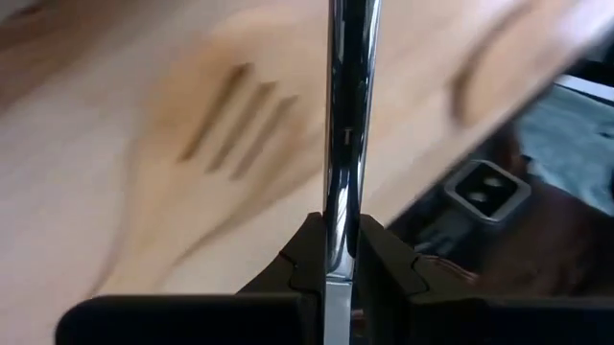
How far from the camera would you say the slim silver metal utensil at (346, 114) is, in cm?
9.2 cm

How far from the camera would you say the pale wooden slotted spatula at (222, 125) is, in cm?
14.1 cm

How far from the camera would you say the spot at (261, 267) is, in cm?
22.9 cm

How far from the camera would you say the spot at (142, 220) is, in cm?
14.4 cm

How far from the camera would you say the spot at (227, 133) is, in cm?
14.8 cm

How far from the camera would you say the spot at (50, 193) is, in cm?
11.6 cm

